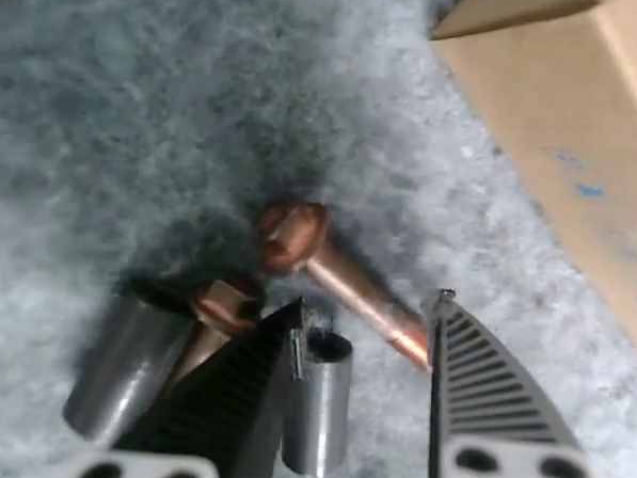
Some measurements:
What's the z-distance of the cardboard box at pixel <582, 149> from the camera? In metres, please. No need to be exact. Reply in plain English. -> Roughly 0.12 metres from the viewpoint.
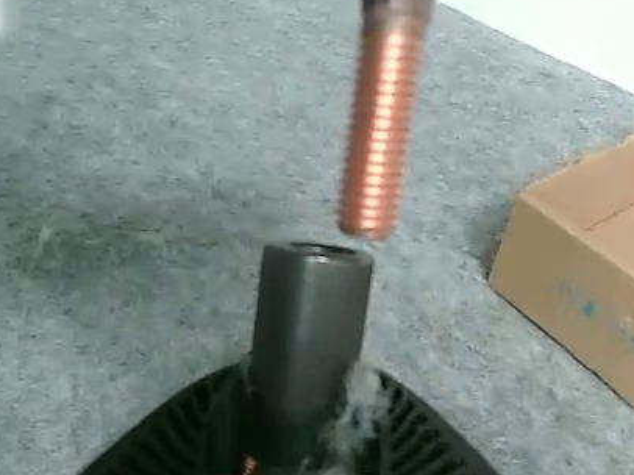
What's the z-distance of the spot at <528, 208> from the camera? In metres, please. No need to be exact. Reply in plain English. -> Roughly 0.27 metres from the viewpoint.
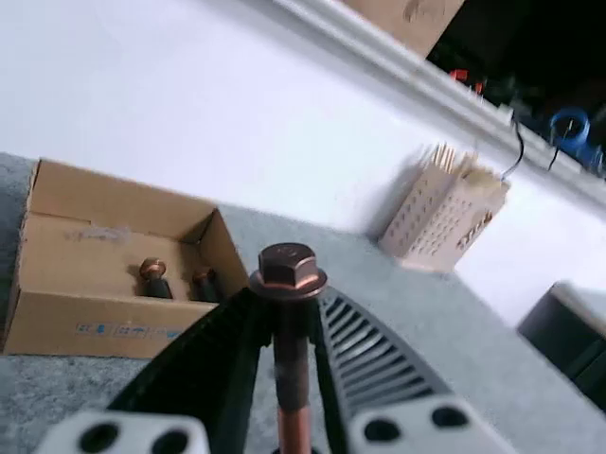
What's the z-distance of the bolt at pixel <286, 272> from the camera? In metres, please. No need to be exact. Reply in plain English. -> Roughly 0.12 metres from the viewpoint.
